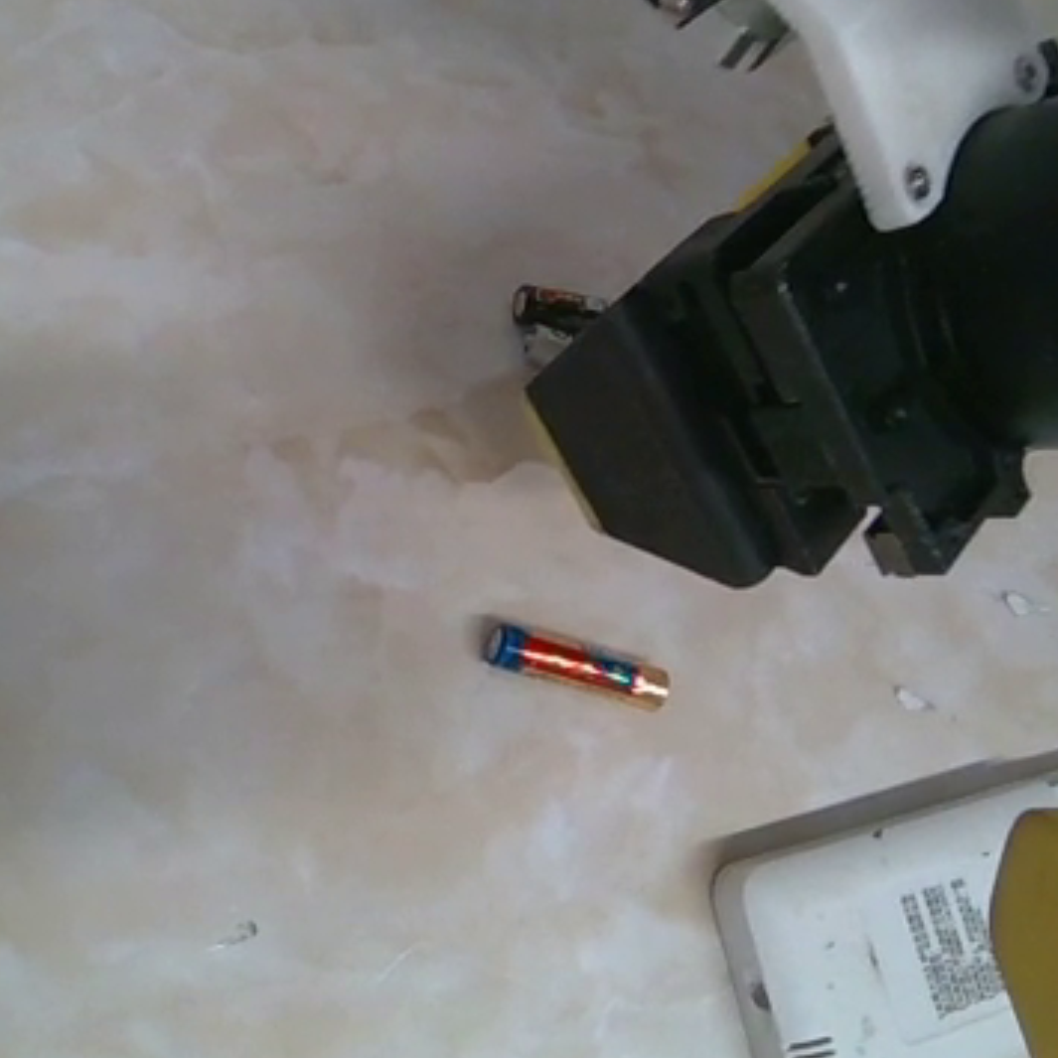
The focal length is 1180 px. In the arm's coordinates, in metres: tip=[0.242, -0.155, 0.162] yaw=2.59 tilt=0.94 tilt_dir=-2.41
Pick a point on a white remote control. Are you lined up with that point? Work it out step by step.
White remote control: pixel (889, 964)
Where the gripper would land if it went straight down: (140, 921)
Gap right in the image ≈ 0.159 m
Gap up in the image ≈ -0.006 m
Image right, in the arm's axes = (cos(yaw), sin(yaw)) = (cos(2.59), sin(2.59)) = (-0.852, 0.524)
Image up, in the arm's axes = (-sin(yaw), cos(yaw)) = (-0.524, -0.852)
Move = gap right × image right + gap up × image up = 0.159 × (-0.852, 0.524) + (-0.006) × (-0.524, -0.852) = (-0.132, 0.088) m
Goal = tip + move = (0.242, -0.155) + (-0.132, 0.088) = (0.110, -0.067) m
Length of the move = √((-0.132)² + 0.088²) = 0.159 m
Lined up (within 0.02 m)? 0.159 ≥ 0.02, so no
